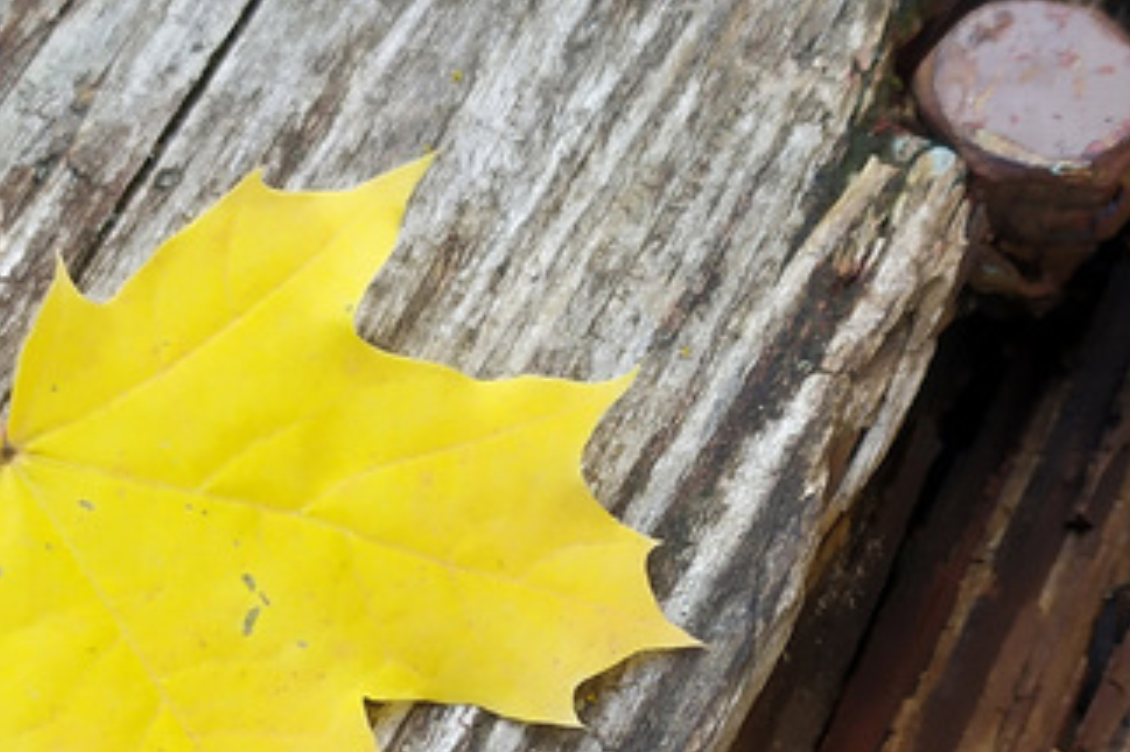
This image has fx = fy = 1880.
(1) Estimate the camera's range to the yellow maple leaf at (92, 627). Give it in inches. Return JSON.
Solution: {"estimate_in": 6.2}
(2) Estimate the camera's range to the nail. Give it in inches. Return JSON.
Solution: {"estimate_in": 6.9}
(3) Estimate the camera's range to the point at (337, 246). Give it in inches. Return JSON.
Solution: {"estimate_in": 6.3}
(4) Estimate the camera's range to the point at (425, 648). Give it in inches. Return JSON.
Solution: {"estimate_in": 6.3}
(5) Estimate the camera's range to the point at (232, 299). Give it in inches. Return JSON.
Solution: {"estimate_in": 6.3}
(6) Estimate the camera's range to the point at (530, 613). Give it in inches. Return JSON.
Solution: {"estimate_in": 6.3}
